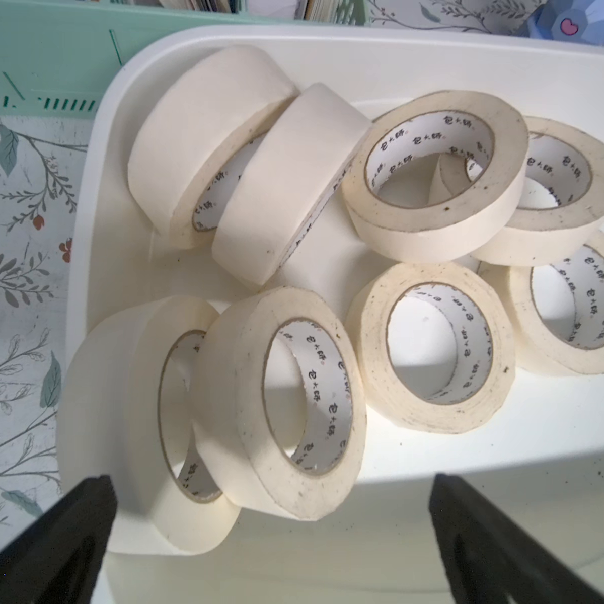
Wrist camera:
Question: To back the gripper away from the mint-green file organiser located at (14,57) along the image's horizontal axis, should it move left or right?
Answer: Right.

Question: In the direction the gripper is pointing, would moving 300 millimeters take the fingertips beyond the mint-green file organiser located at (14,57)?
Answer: Yes.

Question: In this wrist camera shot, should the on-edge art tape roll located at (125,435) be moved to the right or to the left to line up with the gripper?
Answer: Right.

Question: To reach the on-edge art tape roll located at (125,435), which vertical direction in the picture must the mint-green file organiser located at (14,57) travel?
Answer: Down.

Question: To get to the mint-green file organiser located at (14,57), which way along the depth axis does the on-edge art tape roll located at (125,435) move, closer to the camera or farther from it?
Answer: Farther.

